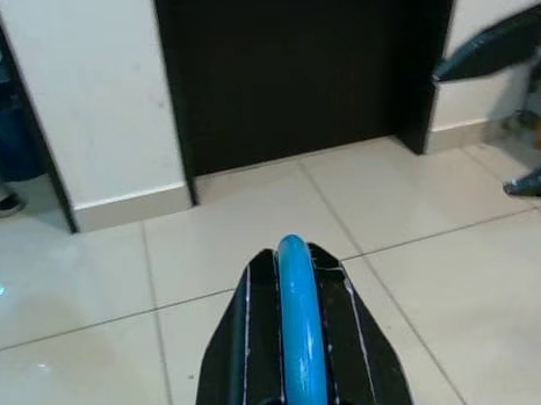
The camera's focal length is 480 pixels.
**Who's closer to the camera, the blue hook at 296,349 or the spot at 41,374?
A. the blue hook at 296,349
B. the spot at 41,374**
A

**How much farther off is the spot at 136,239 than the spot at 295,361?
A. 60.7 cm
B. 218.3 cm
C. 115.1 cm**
C

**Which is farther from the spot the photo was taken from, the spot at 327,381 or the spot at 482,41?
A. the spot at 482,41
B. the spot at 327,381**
A

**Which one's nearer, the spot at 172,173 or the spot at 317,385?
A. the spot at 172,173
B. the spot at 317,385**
B

